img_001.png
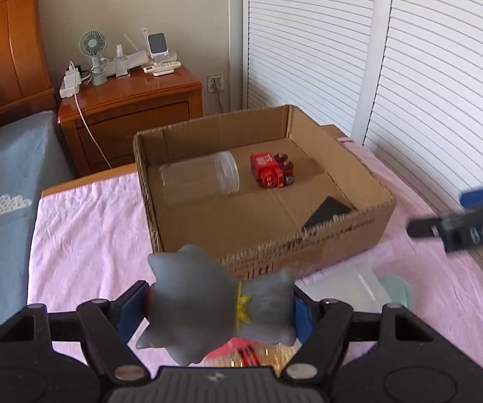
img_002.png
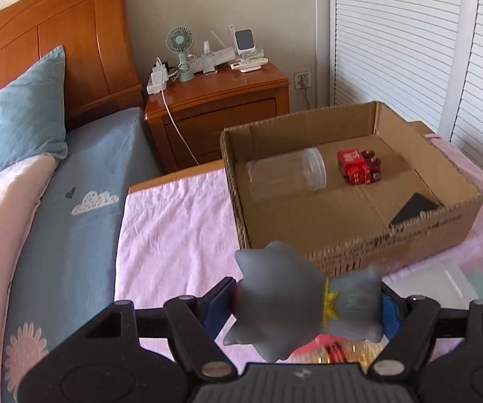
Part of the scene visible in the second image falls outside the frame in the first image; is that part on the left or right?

left

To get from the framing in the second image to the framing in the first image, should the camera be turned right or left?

right

